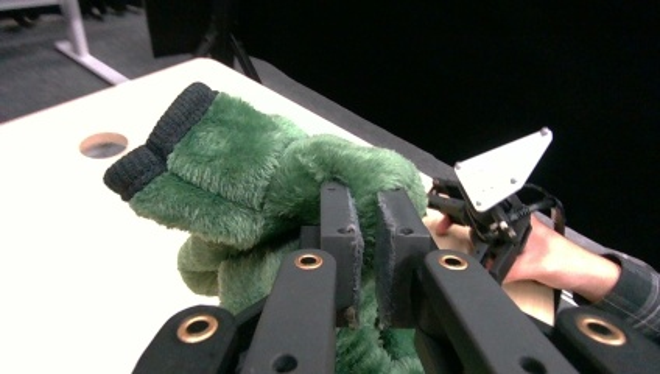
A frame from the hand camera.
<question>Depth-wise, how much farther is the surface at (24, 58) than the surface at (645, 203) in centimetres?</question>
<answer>~43.2 centimeters</answer>
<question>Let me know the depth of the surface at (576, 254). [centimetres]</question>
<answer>~33.9 centimeters</answer>
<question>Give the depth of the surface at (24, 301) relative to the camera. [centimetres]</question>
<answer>~24.6 centimeters</answer>
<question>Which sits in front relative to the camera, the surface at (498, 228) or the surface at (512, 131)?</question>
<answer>the surface at (498, 228)</answer>
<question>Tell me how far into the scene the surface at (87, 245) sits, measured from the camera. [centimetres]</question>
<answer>~28.7 centimeters</answer>
